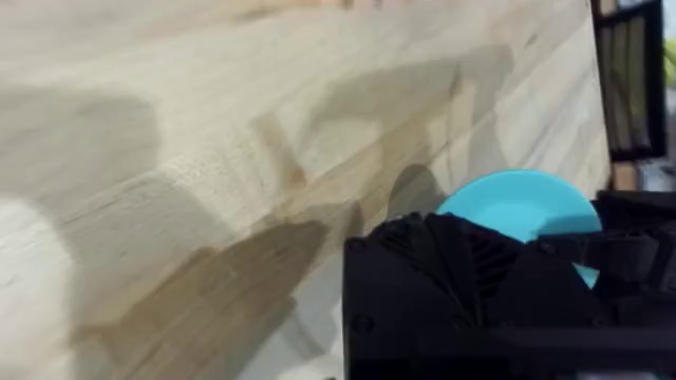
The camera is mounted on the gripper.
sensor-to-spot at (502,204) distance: 235 mm
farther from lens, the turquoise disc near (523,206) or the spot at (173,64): the turquoise disc near (523,206)
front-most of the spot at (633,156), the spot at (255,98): the spot at (255,98)
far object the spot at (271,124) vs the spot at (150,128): the spot at (271,124)
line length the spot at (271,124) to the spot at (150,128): 61 mm
